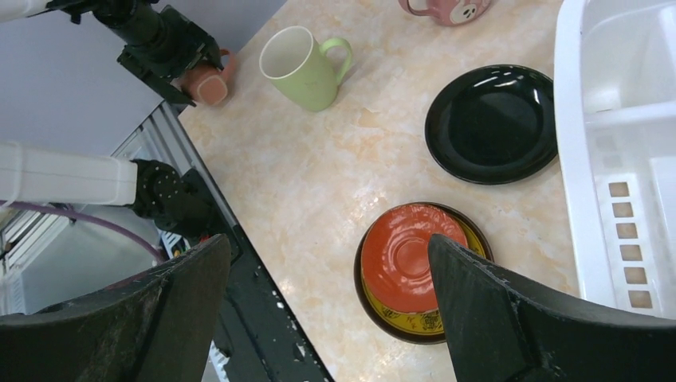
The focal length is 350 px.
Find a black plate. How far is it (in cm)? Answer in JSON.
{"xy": [489, 123], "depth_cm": 39.9}
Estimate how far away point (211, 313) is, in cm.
12.4
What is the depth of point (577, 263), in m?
0.208
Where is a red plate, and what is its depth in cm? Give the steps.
Position in the image: (395, 262)
Edges: (385, 305), (432, 206)
Size in the image = √((432 − 385)² + (305 − 206)²) = 110 px
Real size ≈ 11.8 cm
Depth = focal length × real size ÷ size in the image = 350 × 11.8 ÷ 110 = 37.5 cm
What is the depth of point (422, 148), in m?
0.433
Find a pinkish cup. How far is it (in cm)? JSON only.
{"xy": [456, 16], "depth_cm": 44.7}
